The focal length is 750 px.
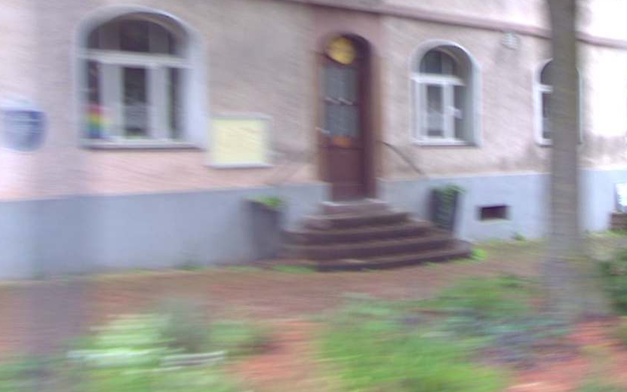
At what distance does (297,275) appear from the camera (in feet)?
30.6

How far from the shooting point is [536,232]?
14171 millimetres

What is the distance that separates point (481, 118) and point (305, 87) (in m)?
3.91

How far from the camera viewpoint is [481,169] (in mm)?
13258

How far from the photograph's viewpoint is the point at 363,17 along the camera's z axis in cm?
1158

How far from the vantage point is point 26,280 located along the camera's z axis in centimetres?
850

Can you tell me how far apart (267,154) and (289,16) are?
6.49ft

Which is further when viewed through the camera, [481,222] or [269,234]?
[481,222]

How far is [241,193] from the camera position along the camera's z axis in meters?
10.3

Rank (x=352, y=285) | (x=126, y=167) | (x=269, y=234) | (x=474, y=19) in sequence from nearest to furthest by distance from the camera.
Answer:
1. (x=352, y=285)
2. (x=126, y=167)
3. (x=269, y=234)
4. (x=474, y=19)

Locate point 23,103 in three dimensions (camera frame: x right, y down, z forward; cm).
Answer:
(-331, -102, 873)

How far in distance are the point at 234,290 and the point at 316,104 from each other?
3902 mm

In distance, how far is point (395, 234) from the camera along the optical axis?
10.9 metres

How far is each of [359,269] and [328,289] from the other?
1.49 m

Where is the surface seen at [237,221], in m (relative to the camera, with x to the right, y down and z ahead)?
(-1.03, 0.33, 10.28)

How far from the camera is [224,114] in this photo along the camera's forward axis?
1023 centimetres

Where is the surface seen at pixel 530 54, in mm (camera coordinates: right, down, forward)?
(4098, -2577, 13923)

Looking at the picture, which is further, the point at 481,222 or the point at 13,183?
the point at 481,222

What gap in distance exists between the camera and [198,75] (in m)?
10.1

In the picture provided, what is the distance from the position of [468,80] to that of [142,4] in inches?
249

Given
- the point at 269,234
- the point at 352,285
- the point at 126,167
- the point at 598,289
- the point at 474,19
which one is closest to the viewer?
the point at 598,289

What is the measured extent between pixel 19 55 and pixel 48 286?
2.60 meters

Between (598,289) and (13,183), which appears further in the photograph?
(13,183)
